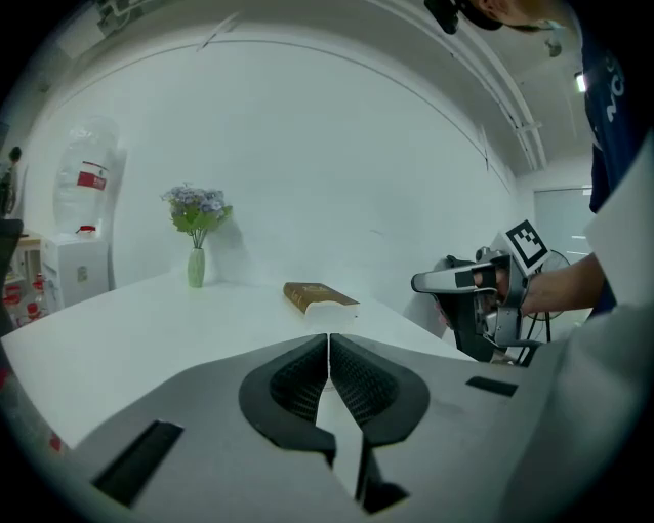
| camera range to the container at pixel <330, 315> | 41.4 centimeters. |
